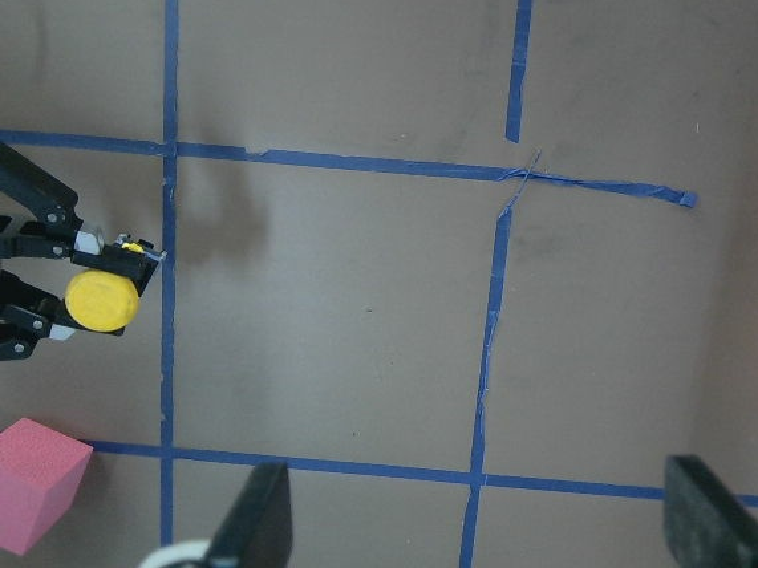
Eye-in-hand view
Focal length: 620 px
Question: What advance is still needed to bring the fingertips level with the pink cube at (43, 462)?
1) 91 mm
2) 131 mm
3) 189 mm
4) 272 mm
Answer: 4)

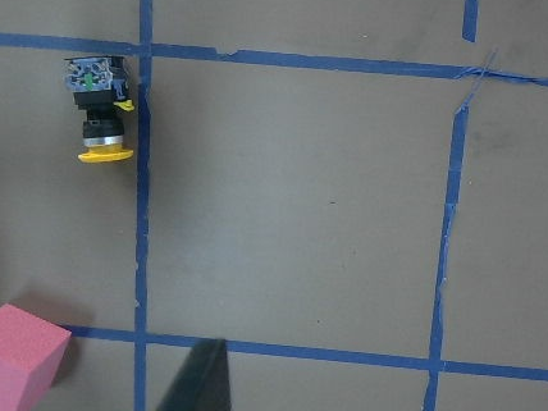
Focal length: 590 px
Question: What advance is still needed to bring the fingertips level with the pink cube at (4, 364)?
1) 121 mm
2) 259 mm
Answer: 2)

